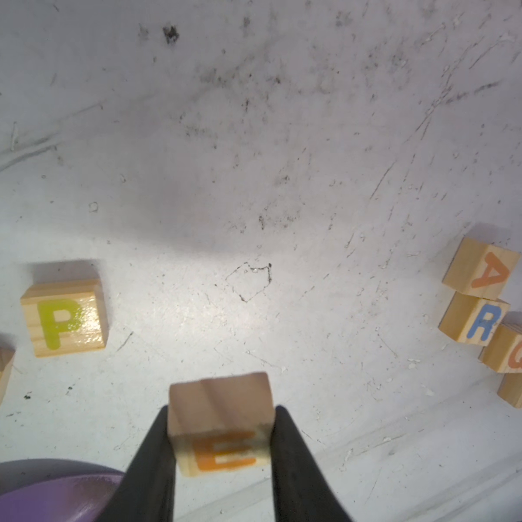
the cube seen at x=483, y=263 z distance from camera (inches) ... 6.7
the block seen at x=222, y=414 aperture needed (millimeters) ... 30
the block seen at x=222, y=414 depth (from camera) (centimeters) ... 8.5
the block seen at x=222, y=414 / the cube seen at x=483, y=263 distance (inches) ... 7.0
